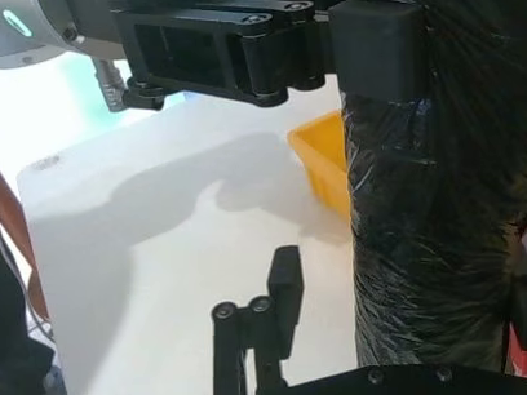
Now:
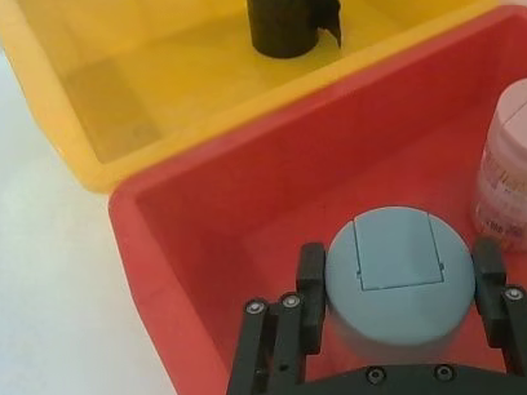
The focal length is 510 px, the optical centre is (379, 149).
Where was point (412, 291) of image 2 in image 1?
out of view
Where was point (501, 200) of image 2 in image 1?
out of view
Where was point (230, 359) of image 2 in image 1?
hidden
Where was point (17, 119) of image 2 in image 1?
[291, 212]
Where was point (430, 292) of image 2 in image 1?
out of view
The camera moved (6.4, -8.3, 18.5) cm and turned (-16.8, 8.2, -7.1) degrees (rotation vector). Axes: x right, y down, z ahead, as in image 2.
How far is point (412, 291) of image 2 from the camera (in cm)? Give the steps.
In image 1: out of view, so can't triangulate
Depth by eye ≈ 16.6 cm
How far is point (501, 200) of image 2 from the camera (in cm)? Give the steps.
In image 1: out of view, so can't triangulate
Depth by eye ≈ 23.7 cm
